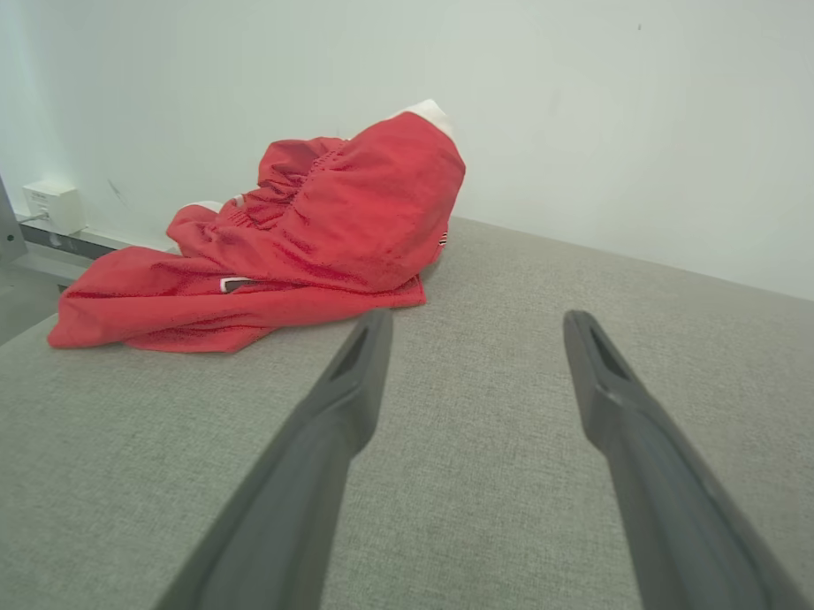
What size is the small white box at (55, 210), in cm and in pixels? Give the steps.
Actual span ≈ 10.4 cm
Endpoints: (48, 180), (61, 233)
Span in the image = √((61 − 48)² + (233 − 180)²) = 55 px
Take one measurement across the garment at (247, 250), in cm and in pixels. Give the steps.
Actual span ≈ 26.5 cm
Endpoints: (59, 302), (457, 193)
Span in the image = √((457 − 59)² + (302 − 193)²) = 413 px
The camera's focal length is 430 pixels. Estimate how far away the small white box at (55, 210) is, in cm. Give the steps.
Depth = focal length × actual span / span in the image = 430 × 10.4 / 55 = 81.3 cm
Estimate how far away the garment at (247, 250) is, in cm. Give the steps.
Depth = focal length × actual span / span in the image = 430 × 26.5 / 413 = 27.6 cm
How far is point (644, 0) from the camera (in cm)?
53.1
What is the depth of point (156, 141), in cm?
74.3
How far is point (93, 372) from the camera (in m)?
0.243
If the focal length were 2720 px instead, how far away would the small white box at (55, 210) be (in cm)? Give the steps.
Depth = focal length × actual span / span in the image = 2720 × 10.4 / 55 = 514.3 cm
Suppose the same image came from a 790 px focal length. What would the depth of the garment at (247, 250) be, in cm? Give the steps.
Depth = focal length × actual span / span in the image = 790 × 26.5 / 413 = 50.7 cm
